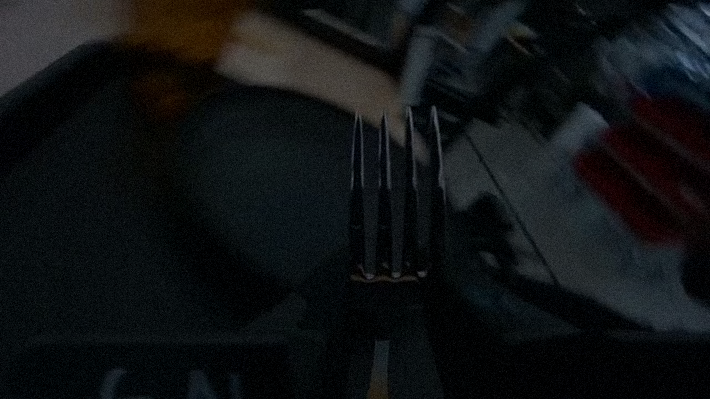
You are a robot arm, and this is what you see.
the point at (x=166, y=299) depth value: 8.0 inches.
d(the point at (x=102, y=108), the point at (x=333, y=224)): 8.3 inches.
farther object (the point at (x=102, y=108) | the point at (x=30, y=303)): The point at (x=102, y=108).
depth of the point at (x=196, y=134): 12.1 inches.
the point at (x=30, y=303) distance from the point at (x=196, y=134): 6.9 inches.
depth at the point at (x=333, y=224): 12.3 inches.
